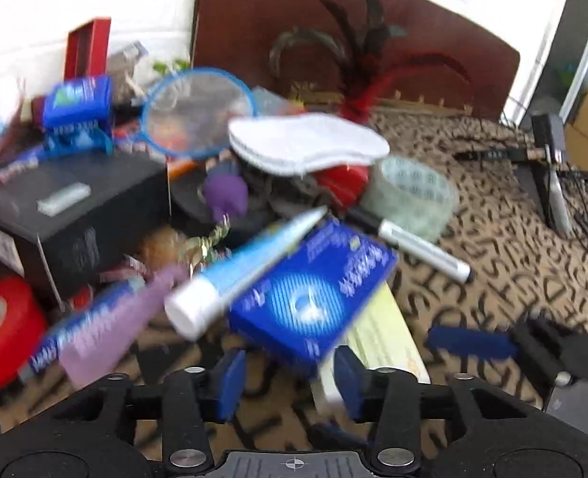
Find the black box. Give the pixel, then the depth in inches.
<75, 219>, 6 inches
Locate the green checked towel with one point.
The camera can't see the green checked towel from here.
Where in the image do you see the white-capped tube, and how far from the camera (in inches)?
<238, 270>, 8 inches
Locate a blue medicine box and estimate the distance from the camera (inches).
<316, 289>, 8 inches
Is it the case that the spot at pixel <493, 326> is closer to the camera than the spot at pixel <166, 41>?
Yes
